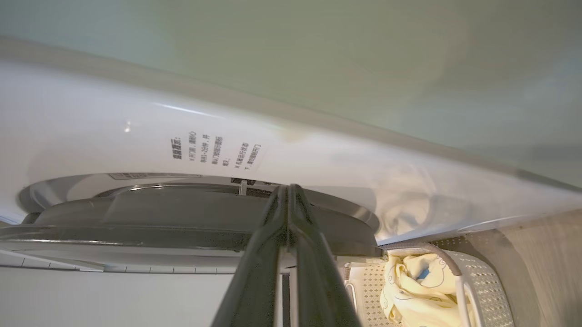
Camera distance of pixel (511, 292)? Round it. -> 14 in
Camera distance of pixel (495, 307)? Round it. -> 12 in
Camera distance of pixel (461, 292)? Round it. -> 11 in
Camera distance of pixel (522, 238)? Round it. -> 14 in
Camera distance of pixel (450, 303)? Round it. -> 14 in
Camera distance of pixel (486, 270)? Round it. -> 14 in
